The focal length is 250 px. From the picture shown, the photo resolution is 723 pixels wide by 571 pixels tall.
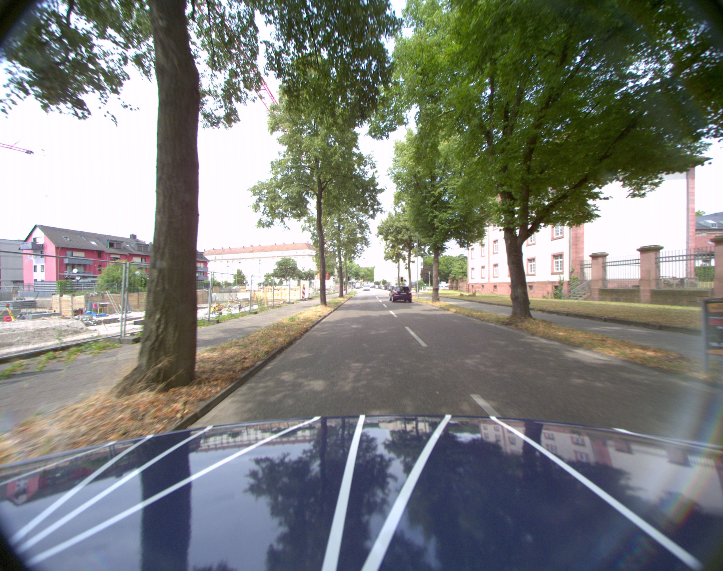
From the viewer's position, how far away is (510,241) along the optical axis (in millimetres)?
9782

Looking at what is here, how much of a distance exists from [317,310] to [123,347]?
962cm

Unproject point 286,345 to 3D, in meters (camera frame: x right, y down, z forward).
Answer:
(-2.10, 1.54, 6.91)

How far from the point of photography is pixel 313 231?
95.0ft

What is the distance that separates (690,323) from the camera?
8.52 m

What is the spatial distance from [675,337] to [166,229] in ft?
40.8

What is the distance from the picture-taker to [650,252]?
1605 cm

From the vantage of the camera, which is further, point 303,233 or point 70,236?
point 70,236

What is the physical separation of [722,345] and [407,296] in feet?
60.1

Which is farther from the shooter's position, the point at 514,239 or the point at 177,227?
the point at 514,239

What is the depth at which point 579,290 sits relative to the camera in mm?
21584

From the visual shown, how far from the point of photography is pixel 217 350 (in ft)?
20.6

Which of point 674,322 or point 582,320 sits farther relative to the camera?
point 582,320

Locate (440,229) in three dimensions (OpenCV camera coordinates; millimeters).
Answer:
(5878, -4449, 19176)

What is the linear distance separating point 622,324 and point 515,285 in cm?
387

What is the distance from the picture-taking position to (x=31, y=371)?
15.1 feet

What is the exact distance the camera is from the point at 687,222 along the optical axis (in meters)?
21.3

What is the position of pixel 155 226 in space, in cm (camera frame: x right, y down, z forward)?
(-260, -78, 319)

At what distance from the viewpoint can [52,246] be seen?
49288 millimetres

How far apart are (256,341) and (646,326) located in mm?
12336

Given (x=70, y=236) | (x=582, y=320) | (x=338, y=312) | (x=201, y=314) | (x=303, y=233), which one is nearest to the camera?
(x=582, y=320)

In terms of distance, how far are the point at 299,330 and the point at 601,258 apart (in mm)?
23421

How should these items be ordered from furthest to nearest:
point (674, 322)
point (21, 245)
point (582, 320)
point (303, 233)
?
point (21, 245)
point (303, 233)
point (582, 320)
point (674, 322)
